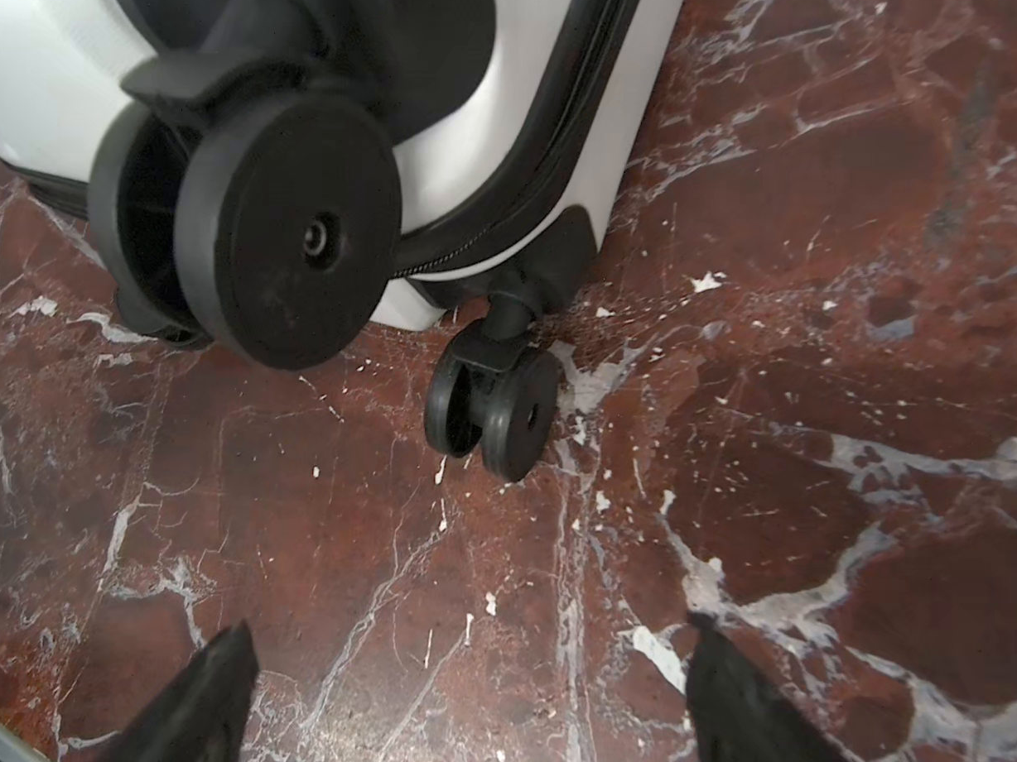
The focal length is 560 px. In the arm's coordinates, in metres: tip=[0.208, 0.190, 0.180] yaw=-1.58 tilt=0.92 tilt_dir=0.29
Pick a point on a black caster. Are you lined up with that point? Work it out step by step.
Black caster: at (494, 381)
Spot straight below the gripper: (598, 614)
Gap right in the image: about -0.026 m
Gap up in the image: about 0.085 m
Image right, in the arm's axes = (cos(yaw), sin(yaw)) = (cos(-1.58), sin(-1.58)) = (-0.009, -1.000)
Image up, in the arm's axes = (-sin(yaw), cos(yaw)) = (1.000, -0.009)
Move = gap right * image right + gap up * image up = -0.026 * (-0.009, -1.000) + 0.085 * (1.000, -0.009) = (0.085, 0.025) m
Goal = tip + move = (0.208, 0.190) + (0.085, 0.025) = (0.293, 0.215) m
Length of the move = sqrt(0.085^2 + 0.025^2) = 0.089 m
Lined up (within 0.02 m)? 0.089 >= 0.02, so no
